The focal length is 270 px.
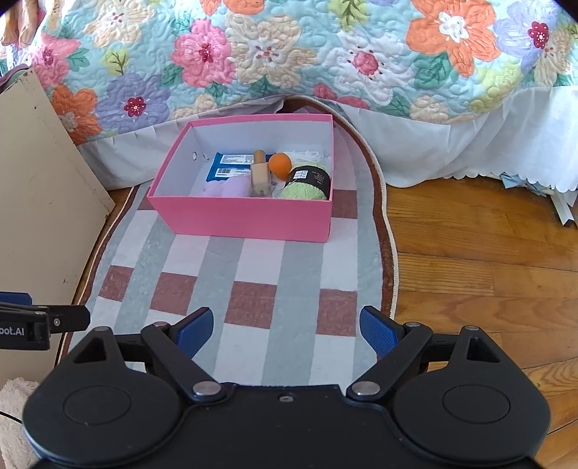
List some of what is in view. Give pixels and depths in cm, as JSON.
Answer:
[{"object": "blue packet", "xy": [227, 166], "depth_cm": 51.1}, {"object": "pink box", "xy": [249, 218], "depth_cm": 39.3}, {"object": "bed skirt", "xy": [451, 148], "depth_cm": 37.8}, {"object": "orange ball", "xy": [280, 163], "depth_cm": 44.5}]

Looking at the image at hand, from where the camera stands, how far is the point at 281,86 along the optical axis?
1.386 feet

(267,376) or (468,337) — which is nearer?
(468,337)

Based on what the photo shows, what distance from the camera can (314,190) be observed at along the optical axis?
395 mm

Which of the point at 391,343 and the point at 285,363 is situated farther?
the point at 285,363

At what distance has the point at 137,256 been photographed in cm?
44.7

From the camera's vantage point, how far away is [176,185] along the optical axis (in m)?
0.455

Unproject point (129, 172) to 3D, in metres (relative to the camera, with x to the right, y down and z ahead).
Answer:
(-0.360, -0.177, 0.522)

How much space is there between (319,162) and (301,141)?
55 millimetres

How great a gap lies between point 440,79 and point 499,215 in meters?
0.335

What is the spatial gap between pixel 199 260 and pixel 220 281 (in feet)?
0.185

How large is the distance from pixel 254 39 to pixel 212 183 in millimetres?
270

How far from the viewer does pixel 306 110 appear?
488mm

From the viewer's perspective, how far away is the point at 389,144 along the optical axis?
42.1 centimetres

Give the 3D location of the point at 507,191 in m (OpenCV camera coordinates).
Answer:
(0.528, -0.140, 0.474)

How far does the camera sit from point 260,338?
35.9 cm

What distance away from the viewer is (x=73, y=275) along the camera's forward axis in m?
0.409

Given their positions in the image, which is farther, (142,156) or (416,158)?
(142,156)
